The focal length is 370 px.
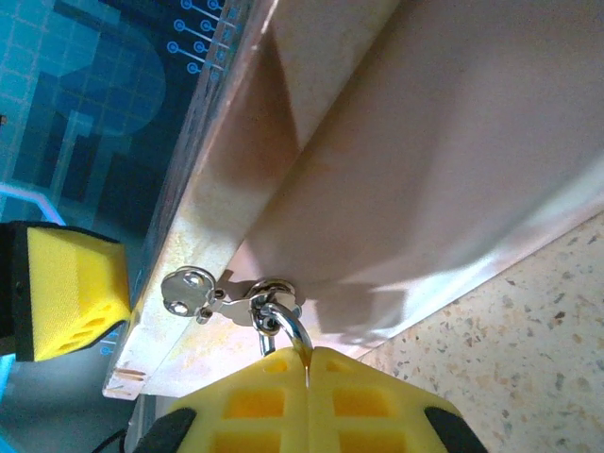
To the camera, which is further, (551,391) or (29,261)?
(29,261)

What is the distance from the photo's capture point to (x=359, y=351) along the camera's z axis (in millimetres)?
141

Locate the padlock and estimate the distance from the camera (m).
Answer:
(290, 327), 0.095 m

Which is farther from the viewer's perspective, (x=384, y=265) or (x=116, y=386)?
(x=116, y=386)

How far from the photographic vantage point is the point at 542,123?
0.07 m

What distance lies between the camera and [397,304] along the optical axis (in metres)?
0.12

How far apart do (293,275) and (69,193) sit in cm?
64.6

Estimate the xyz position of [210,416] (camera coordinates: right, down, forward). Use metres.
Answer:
(-0.016, 0.032, 0.062)

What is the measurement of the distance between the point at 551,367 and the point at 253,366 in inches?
2.67

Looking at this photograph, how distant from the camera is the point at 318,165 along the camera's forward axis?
7.2 centimetres

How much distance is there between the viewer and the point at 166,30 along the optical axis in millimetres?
606

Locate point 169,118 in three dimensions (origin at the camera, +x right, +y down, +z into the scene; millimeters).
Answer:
(-232, -194, 637)

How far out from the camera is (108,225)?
0.64 m

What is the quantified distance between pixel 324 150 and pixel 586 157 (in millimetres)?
55

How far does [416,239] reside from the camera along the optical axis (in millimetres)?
92

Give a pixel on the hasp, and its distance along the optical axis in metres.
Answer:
[203,293], 0.093 metres

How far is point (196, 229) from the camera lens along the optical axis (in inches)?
3.03

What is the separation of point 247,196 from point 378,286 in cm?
5.4
